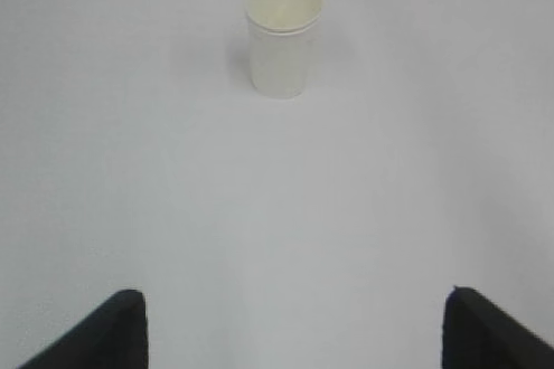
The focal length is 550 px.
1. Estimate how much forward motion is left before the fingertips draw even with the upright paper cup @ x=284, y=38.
37.5 cm
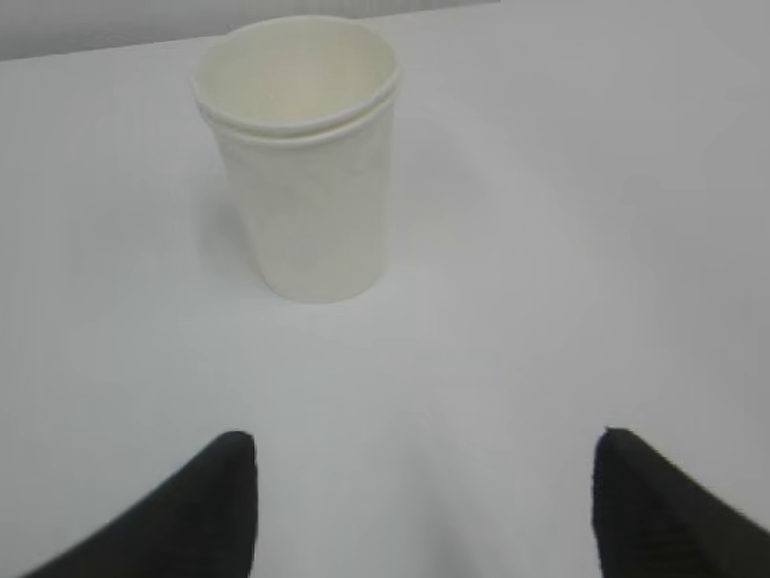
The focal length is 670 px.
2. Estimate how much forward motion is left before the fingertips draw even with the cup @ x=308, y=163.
11.1 cm
